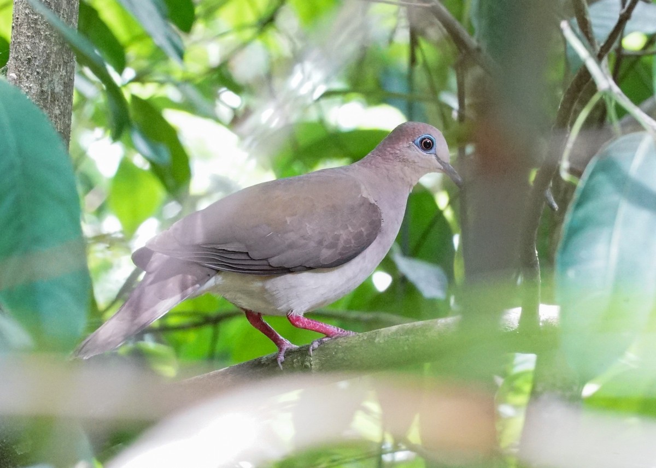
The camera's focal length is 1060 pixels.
The distance from the camera to the dove located at 284,242 is 26.7 inches.
In this image, the depth of point 239,286 is roughly 27.2 inches.
The vector from point 391,185 to point 646,232 has a length of 14.3 inches.
As for point 646,232 and point 391,185, the farther away is point 391,185.
The actual distance between point 239,286 and the dove located at 284,242 is close to 1.7 inches.
Judging by eye, point 295,156 is 33.5 inches from the camera.
